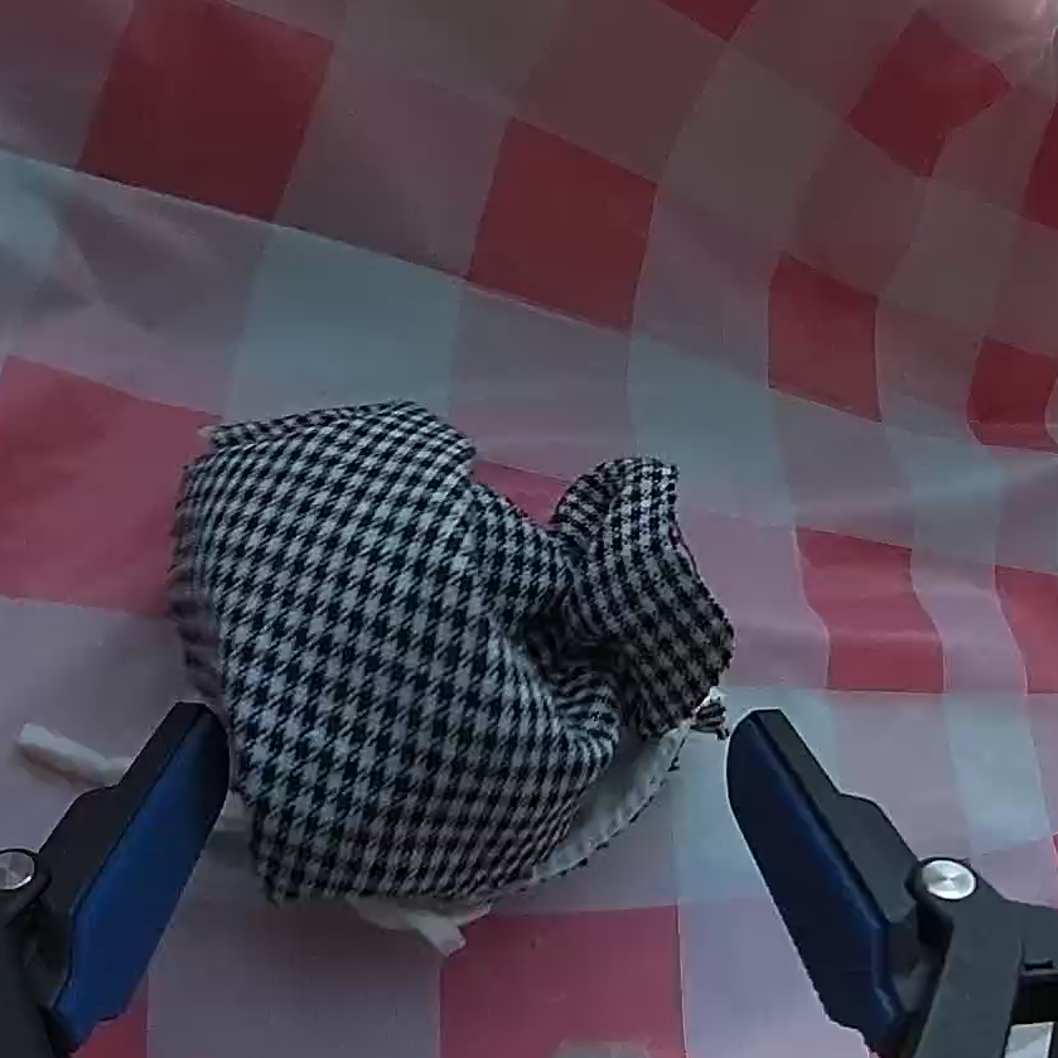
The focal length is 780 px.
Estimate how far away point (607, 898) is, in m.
0.153
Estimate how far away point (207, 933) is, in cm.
12.4
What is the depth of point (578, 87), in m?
0.207
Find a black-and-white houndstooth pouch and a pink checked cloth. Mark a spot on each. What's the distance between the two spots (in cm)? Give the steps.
Black-and-white houndstooth pouch: at (449, 686), depth ≈ 10.7 cm
Pink checked cloth: at (35, 66), depth ≈ 15.0 cm
Offset in the image plane ≈ 17.3 cm
Depth offset = 15.0 - 10.7 = 4.3 cm
Straight-line distance = √(offset in the image plane² + depth offset²) = √(17.3² + 4.3²) = 17.8 cm
